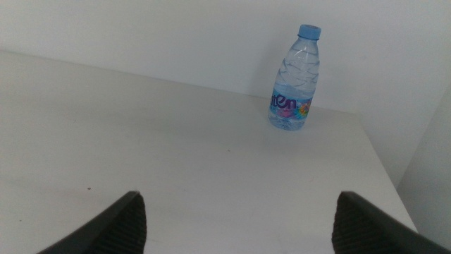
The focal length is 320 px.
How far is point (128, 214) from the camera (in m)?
0.099
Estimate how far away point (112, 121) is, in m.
0.489
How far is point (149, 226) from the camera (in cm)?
32.0
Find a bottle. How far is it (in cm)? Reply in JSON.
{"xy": [297, 78], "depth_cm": 49.9}
